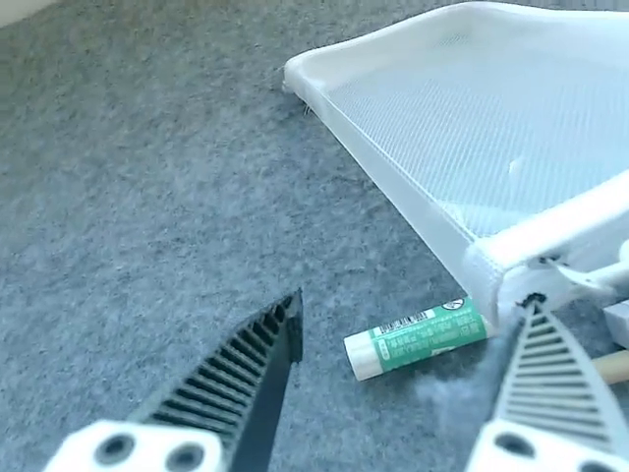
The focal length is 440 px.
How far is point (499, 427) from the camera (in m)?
0.074
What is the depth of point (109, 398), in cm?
22.2
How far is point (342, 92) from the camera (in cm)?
27.5
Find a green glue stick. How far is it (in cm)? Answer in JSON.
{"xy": [418, 336], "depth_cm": 19.0}
